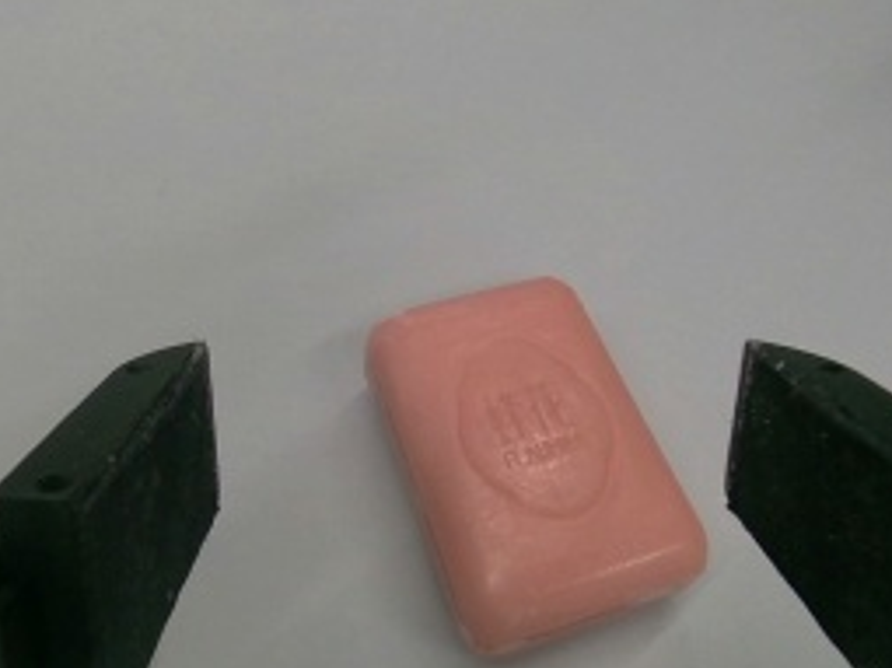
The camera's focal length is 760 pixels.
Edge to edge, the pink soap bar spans 5.2 cm.
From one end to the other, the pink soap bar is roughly 7.4 cm.
